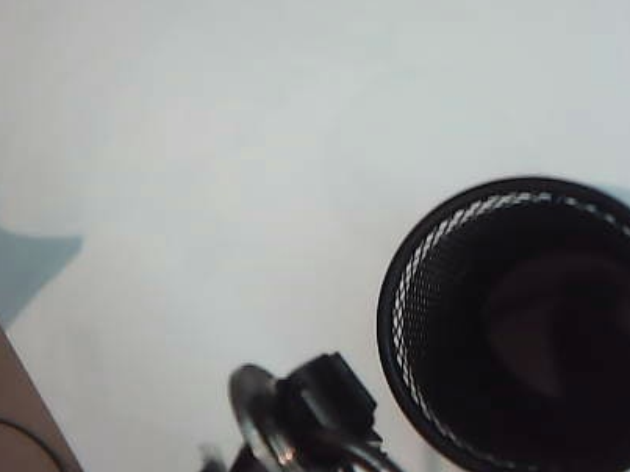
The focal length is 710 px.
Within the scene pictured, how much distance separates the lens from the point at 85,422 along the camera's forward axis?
1.352 ft

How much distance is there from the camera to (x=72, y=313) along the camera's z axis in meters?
0.436

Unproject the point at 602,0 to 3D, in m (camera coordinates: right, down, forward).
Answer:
(0.131, -0.107, 0.322)

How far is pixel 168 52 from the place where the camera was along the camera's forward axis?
44.7cm

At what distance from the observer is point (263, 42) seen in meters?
0.412

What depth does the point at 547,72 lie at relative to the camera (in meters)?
0.327

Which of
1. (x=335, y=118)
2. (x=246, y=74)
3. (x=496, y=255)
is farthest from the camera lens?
(x=246, y=74)

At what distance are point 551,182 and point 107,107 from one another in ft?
1.085

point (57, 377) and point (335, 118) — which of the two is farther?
point (57, 377)

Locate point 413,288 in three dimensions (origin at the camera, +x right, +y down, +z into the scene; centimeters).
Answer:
(3.3, 1.7, 24.0)

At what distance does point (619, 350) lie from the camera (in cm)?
28.0

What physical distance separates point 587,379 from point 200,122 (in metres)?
0.253

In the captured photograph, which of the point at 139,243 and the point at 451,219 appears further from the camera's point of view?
the point at 139,243

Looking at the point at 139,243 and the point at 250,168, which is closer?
the point at 250,168

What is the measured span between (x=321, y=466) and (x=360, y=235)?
0.261 metres

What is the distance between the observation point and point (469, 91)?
0.343 metres

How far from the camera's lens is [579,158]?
1.023 ft

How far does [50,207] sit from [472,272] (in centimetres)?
30.1

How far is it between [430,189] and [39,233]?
10.58 inches

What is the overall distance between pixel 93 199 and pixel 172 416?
0.498ft

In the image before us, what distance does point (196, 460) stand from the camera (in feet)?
1.219

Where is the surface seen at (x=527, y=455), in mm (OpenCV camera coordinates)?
(66, 68, 227)

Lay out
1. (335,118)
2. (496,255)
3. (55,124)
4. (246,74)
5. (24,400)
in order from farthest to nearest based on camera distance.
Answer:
(24,400)
(55,124)
(246,74)
(335,118)
(496,255)
